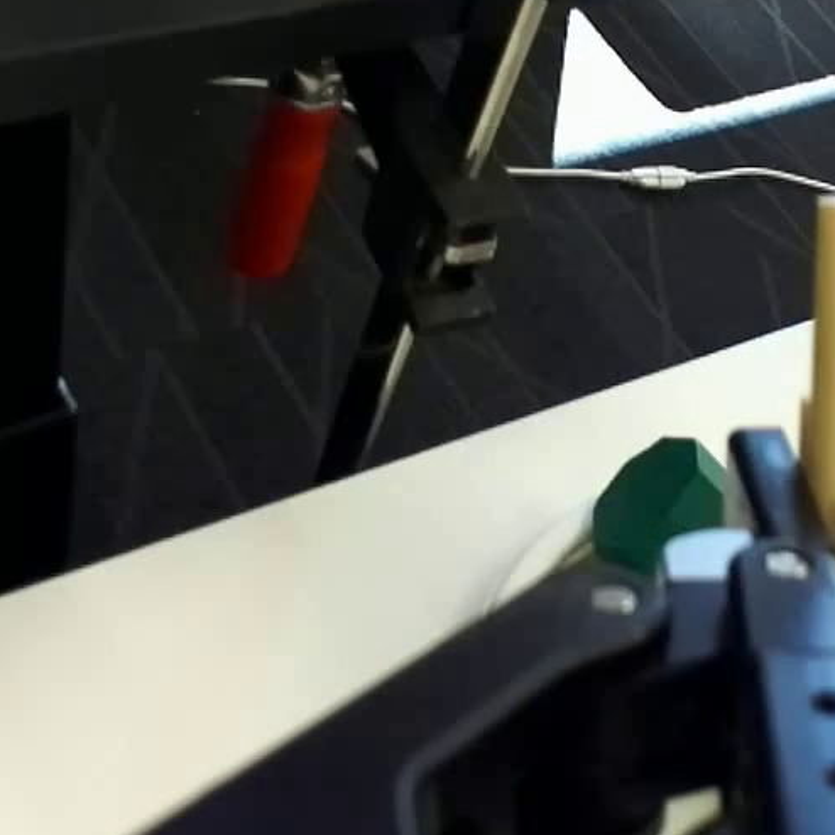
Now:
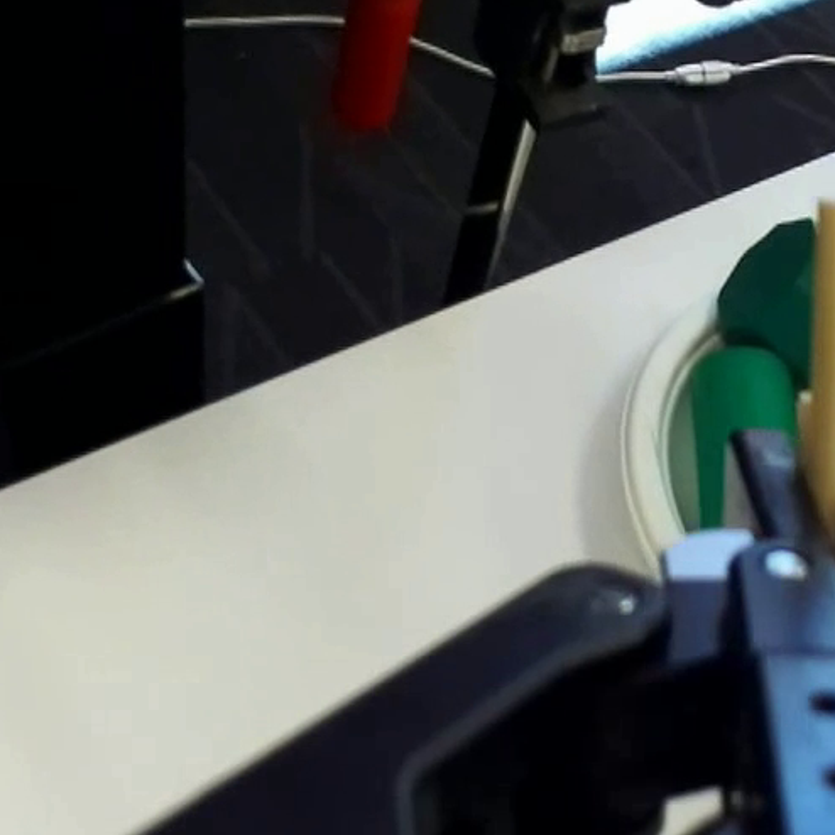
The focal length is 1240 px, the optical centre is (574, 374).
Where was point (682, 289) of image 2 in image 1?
[563, 488]
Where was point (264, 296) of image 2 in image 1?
[189, 361]
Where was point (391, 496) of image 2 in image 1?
[215, 708]
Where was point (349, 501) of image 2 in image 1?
[168, 712]
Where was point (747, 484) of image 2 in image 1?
on the gripper
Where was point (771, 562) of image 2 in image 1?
on the gripper
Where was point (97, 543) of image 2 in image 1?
out of view
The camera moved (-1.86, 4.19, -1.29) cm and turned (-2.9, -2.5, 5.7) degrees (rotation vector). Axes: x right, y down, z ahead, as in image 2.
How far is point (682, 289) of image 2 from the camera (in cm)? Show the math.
Same point in image 1: (563, 488)
Lens distortion: small
With the camera's turn undone = (563, 488) rotated by (2.9, 2.5, -5.7) degrees = (625, 423)
Disparity in y = 423 − 289 = 134 px
Pixels from centre = 423 − 374 = 49 px
Depth = (focal length × move down − pixels from centre × move ahead) / disparity = (1240 × 4.19 − 49 × (-1.29)) / 134 = (5195.6 − (-63.21)) / 134 = 5258.81 / 134 = 39.2 cm
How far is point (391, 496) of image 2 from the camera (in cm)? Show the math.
Same point in image 1: (215, 708)
Lens distortion: small
With the camera's turn undone = (215, 708) rotated by (2.9, 2.5, -5.7) degrees = (308, 669)
Disparity in y = 669 − 496 = 173 px
Pixels from centre = 669 − 374 = 295 px
Depth = (focal length × move down − pixels from centre × move ahead) / disparity = (1240 × 4.19 − 295 × (-1.29)) / 173 = (5195.6 − (-380.55)) / 173 = 5576.15 / 173 = 32.2 cm
